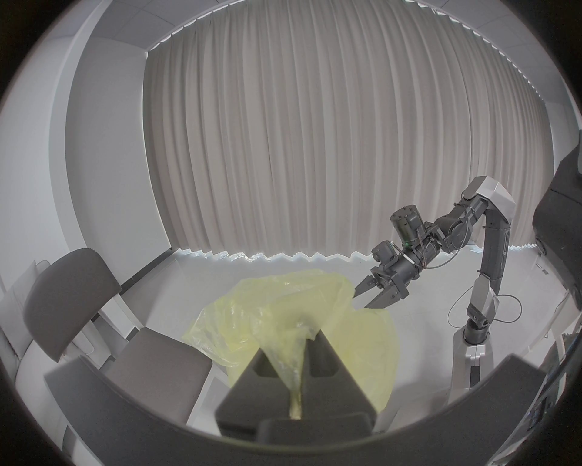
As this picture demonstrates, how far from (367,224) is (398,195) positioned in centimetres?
37.6

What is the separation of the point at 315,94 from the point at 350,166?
631 mm

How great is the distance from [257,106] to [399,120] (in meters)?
1.140

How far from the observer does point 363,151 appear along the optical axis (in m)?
1.078

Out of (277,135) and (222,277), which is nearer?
(277,135)

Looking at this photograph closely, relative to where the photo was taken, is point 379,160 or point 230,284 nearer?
point 379,160

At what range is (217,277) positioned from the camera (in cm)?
138.7

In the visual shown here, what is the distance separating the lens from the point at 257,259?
165.2 centimetres

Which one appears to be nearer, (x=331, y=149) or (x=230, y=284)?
(x=331, y=149)

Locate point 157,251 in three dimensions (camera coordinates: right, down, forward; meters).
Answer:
(-1.699, 0.208, 1.610)

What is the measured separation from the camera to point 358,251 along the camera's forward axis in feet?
4.825

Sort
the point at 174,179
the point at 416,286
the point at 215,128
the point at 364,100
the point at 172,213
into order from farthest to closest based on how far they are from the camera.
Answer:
the point at 172,213 > the point at 174,179 > the point at 215,128 > the point at 416,286 > the point at 364,100

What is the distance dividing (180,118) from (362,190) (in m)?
1.869

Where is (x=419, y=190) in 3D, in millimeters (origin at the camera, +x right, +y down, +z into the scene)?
(1096, -373, 1085)

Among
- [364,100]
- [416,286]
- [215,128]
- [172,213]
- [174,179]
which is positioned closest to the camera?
[364,100]

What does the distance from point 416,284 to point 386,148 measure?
110.8 centimetres

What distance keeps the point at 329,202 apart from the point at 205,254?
4.981 ft

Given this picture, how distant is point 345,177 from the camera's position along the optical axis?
1189 millimetres

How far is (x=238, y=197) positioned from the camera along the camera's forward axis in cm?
140.1

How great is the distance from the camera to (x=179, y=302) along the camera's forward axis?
1078mm

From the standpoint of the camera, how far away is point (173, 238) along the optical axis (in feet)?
5.667

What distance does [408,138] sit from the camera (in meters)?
0.946

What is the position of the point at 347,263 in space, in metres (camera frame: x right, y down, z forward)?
(0.543, 0.279, 1.459)
